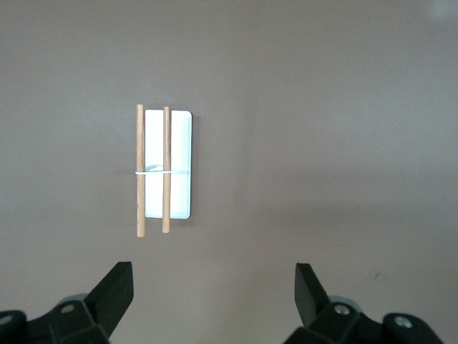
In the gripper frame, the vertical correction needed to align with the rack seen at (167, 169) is forty-one millimetres up.
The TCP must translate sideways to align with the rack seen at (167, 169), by one hundred twelve millimetres left.
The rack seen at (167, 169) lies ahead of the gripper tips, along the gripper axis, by three hundred sixty-nine millimetres.
